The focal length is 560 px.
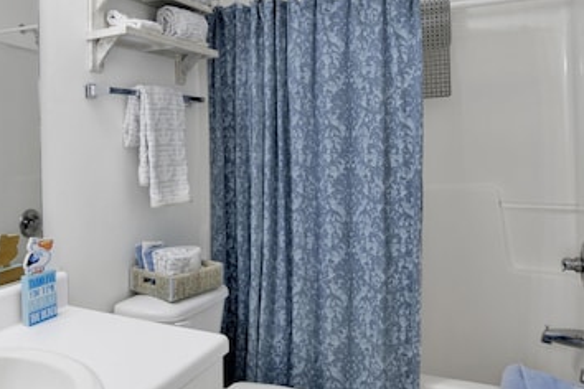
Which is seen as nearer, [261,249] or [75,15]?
[75,15]

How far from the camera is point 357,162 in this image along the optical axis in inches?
85.7

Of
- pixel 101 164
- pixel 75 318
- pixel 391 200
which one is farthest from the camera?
pixel 391 200

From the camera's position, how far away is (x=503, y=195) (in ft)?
9.50

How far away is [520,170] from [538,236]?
312 mm

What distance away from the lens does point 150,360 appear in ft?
4.07

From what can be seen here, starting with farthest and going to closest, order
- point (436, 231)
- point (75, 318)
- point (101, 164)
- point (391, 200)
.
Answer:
point (436, 231) → point (391, 200) → point (101, 164) → point (75, 318)

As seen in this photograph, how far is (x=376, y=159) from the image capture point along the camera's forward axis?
2.13 meters

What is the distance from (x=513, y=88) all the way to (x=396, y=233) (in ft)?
3.69

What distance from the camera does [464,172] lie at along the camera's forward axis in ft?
9.66

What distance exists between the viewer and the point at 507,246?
2.91 metres

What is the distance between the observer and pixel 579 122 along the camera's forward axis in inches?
101

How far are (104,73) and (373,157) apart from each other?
1.02 meters

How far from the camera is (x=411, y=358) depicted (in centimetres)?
223

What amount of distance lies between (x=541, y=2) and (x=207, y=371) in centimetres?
232

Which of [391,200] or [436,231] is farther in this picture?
[436,231]

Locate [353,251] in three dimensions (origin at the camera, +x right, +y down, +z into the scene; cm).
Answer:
(22, 21, 221)

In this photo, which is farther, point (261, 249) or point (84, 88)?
point (261, 249)

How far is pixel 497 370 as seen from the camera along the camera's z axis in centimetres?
299

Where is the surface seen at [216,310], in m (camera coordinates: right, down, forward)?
(-0.29, 0.44, 2.16)

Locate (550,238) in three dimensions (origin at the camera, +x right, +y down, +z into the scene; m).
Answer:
(1.16, 0.19, 2.84)

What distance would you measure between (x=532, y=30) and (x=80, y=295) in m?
2.31

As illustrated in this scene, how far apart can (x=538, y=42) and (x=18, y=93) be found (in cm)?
232
